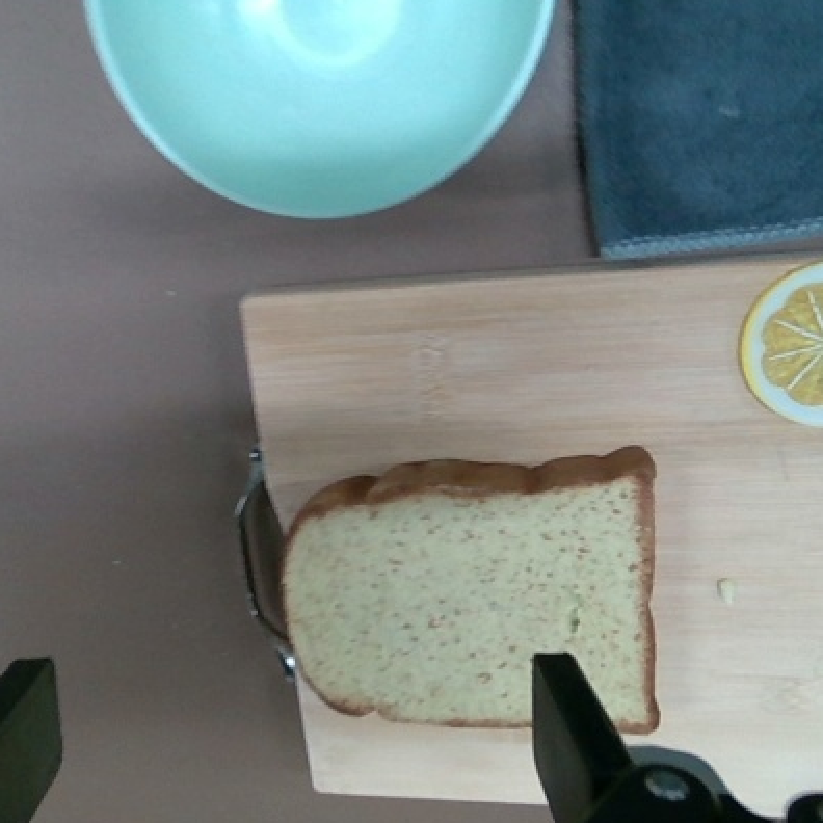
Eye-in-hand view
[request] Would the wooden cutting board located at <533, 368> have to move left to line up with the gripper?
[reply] Yes.
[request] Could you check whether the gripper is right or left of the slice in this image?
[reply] left
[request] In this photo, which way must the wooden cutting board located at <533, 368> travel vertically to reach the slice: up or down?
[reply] down
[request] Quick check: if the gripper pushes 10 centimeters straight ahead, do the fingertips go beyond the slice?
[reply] No.
